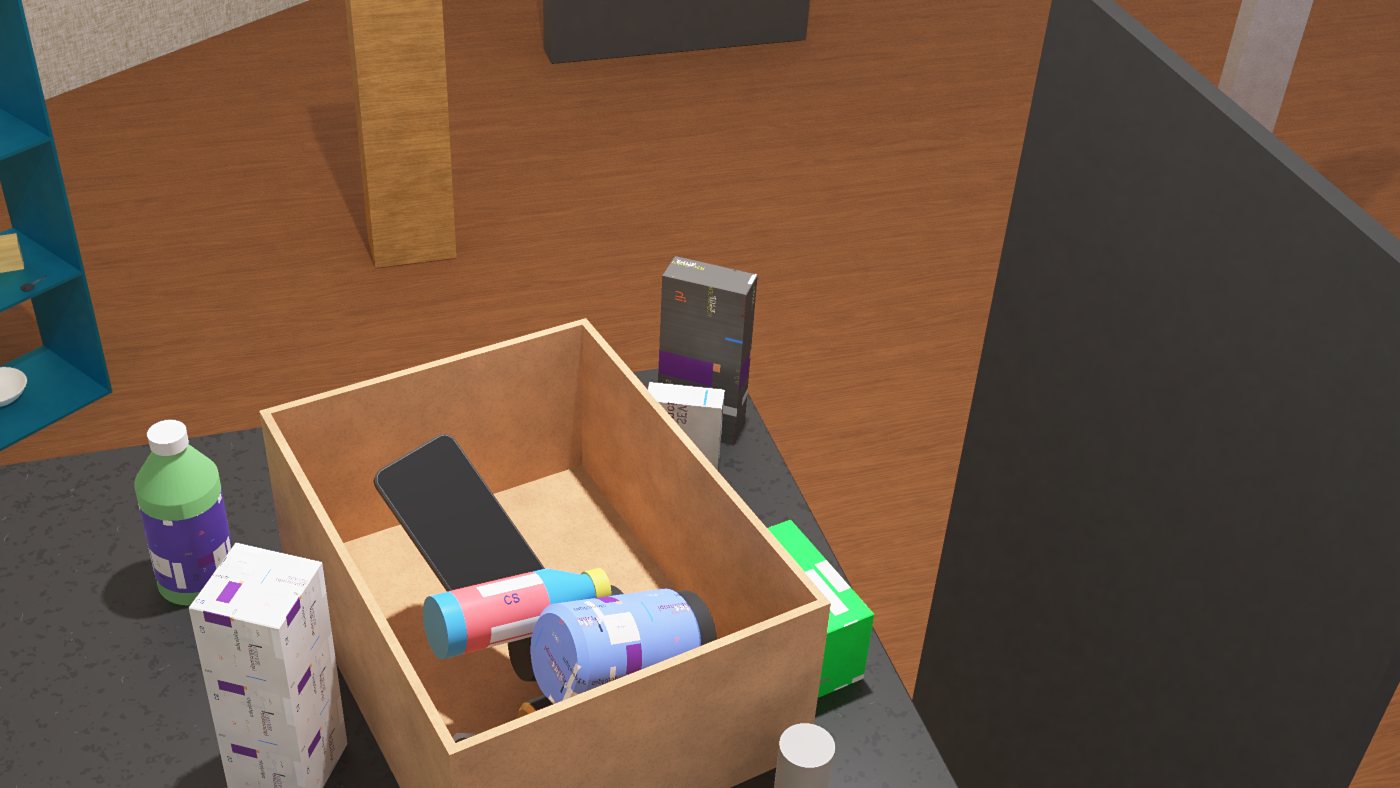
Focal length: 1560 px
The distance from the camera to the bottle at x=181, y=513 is 128 cm.
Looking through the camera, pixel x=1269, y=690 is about 134 cm away.
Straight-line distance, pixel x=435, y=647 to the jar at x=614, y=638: 15 cm.
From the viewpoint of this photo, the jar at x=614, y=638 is 111 cm away.
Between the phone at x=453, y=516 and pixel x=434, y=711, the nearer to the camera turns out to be pixel x=434, y=711.
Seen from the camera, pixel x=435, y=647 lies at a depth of 117 cm.
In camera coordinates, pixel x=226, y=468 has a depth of 148 cm.
